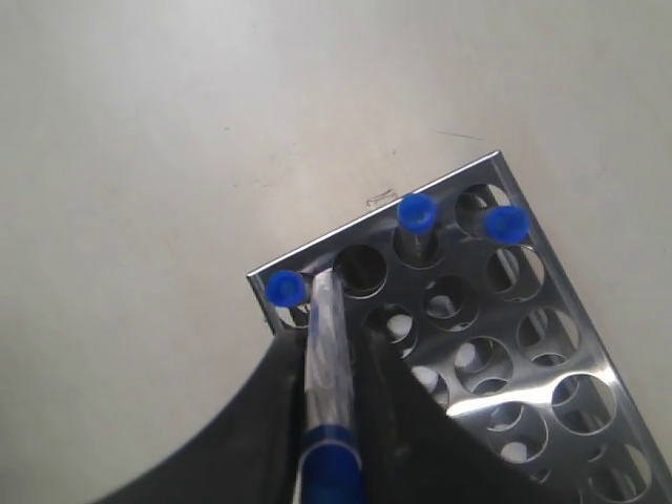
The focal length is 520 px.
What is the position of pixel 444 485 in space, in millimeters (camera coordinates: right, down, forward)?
(13, 31, 63)

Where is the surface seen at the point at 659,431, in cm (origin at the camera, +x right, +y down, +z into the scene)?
(16.5, 10.2, 26.5)

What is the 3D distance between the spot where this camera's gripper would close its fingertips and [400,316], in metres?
0.082

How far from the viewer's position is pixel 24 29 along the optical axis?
0.314 m

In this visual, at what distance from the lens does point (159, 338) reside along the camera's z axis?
291 mm

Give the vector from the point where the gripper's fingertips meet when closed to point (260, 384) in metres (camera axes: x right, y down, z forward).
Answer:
(-0.012, -0.005, -0.030)

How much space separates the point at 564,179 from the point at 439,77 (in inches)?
3.40

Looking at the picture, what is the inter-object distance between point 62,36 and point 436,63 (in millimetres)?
221

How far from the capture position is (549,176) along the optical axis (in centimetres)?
27.7

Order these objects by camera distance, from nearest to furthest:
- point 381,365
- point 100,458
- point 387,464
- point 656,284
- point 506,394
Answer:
point 387,464, point 381,365, point 506,394, point 656,284, point 100,458

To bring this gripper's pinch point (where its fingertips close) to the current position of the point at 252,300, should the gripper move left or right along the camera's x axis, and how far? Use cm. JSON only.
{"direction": "left", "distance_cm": 4.5}

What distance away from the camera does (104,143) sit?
0.994ft

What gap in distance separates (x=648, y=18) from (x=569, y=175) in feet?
0.310

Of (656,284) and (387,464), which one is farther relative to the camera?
(656,284)

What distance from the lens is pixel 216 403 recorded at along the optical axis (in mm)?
286

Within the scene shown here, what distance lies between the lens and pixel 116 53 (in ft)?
1.006

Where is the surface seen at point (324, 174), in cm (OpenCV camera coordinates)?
(-0.5, -3.1, 28.9)

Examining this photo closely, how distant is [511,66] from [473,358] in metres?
0.169

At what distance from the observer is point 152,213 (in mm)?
297

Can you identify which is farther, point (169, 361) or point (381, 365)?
point (169, 361)

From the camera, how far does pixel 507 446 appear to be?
191 mm

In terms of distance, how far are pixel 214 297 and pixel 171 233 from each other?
0.145ft

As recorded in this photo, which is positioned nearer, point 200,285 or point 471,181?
point 471,181

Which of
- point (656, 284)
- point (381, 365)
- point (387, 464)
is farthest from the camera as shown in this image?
point (656, 284)

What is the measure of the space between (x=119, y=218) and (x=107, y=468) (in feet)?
0.456

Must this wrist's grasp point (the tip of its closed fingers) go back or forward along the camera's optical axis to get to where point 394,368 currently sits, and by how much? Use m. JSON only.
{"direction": "back", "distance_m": 0.023}

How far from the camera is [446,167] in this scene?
283 mm
